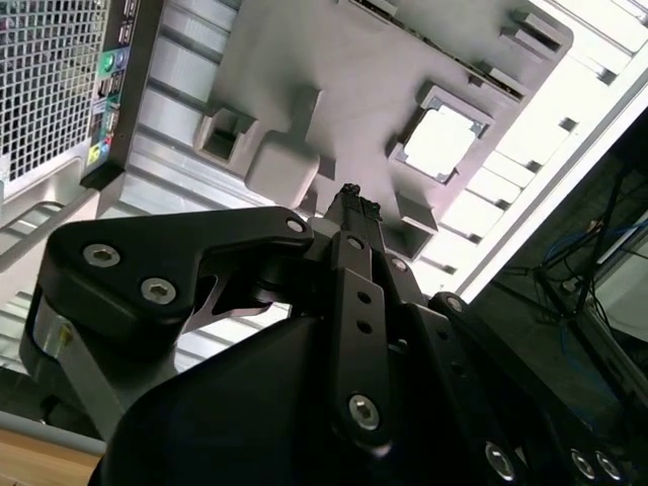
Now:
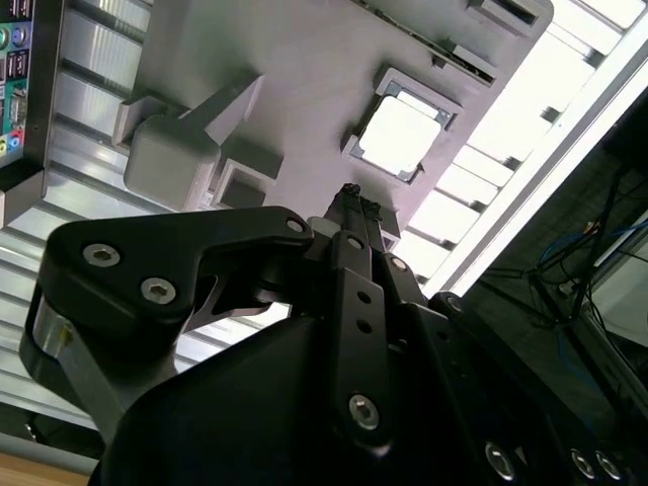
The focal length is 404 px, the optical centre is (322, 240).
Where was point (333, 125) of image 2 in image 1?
[381, 133]
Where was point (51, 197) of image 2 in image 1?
[126, 197]
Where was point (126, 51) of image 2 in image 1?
[203, 70]
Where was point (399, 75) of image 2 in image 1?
[441, 92]
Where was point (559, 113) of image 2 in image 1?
[575, 123]
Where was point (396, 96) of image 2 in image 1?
[437, 110]
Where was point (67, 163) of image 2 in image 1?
[143, 167]
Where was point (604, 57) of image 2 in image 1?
[616, 76]
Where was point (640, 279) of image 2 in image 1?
[641, 276]
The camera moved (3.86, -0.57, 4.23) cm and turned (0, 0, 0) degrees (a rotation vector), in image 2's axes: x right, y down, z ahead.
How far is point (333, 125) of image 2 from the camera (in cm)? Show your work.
Same point in image 1: (381, 133)
Lens distortion: small
Without the rotation = (381, 133) rotated by (0, 0, 0) degrees = (381, 133)
Parallax in x = 381 - 333 = 48 px
Pixels from centre = 381 - 322 = 59 px
Depth = (focal length · move right - pixels from centre · move ahead) / parallax = (404 · 3.86 - 59 · 4.23) / 48 = (1559.44 - 249.57) / 48 = 1309.87 / 48 = 27.3 cm
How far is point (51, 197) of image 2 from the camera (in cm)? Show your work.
Same point in image 1: (126, 197)
Lens distortion: small
Without the rotation = (126, 197) rotated by (0, 0, 0) degrees = (126, 197)
Parallax in x = 126 - 51 = 75 px
Pixels from centre = 126 - 322 = -196 px
Depth = (focal length · move right - pixels from centre · move ahead) / parallax = (404 · 3.86 - (-196) · 4.23) / 75 = (1559.44 - (-829.08)) / 75 = 2388.52 / 75 = 31.8 cm
